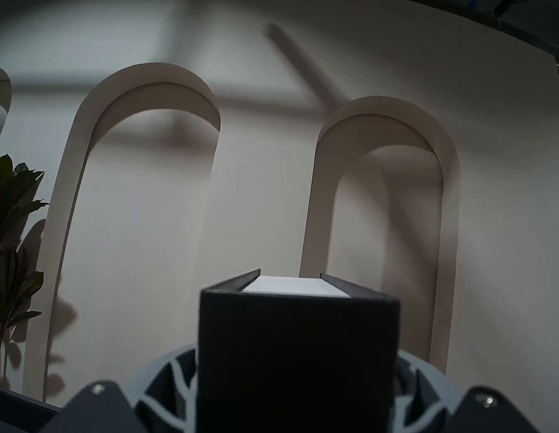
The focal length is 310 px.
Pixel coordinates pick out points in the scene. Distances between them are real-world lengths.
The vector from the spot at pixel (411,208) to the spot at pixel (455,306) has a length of 0.6m.
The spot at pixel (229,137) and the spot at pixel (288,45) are 0.6m apart.
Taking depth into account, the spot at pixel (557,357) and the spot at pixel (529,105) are 1.5m apart.
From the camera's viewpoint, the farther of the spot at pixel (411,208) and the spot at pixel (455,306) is the spot at pixel (411,208).
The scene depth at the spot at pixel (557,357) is 1.3m.
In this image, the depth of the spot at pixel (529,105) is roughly 1.7m.
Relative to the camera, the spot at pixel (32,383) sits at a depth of 1.3m.
